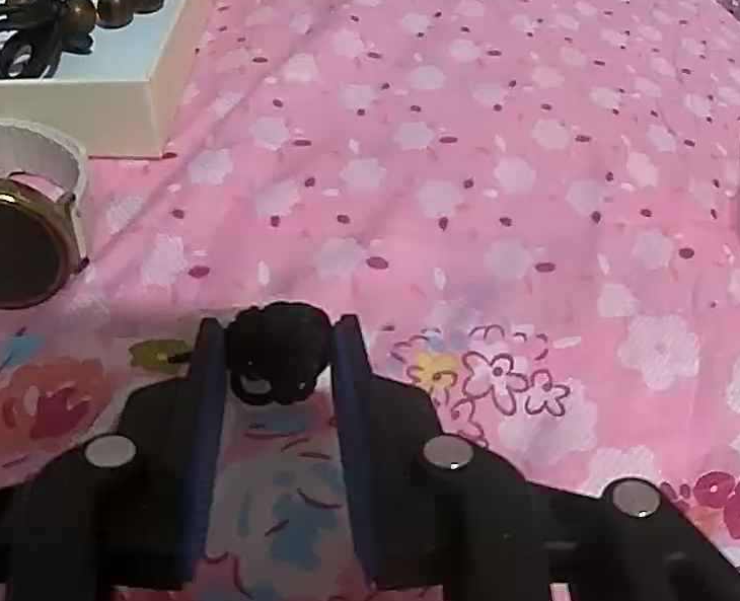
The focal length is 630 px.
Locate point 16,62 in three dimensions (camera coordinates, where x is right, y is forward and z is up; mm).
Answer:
(-149, 220, 97)

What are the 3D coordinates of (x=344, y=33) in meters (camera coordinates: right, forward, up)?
(-0.010, 0.256, 0.116)

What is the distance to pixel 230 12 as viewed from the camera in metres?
0.273

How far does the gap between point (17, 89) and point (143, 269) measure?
80mm

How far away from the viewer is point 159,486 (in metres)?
0.074

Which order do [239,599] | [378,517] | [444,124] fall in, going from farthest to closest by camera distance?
[444,124] → [239,599] → [378,517]

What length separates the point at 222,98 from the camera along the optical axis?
22.9 cm

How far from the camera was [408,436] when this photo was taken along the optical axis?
8.9 cm

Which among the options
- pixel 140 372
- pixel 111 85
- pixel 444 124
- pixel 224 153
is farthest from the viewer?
pixel 444 124

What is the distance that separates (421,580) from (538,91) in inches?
8.57

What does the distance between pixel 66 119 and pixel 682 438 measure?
8.55 inches

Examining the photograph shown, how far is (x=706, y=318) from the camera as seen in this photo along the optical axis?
0.177 m

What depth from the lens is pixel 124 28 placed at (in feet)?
0.854

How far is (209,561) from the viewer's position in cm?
12.6

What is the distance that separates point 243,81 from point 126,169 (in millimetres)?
65

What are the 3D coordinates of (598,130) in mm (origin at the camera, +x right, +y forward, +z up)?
(92, 230, 63)

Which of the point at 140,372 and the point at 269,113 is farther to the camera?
the point at 269,113

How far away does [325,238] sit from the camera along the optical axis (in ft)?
0.617

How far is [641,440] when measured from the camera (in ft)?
0.504

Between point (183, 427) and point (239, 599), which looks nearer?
point (183, 427)

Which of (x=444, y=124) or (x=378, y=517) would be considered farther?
(x=444, y=124)

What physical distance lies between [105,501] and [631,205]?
0.629 feet

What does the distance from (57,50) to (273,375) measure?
0.631 feet
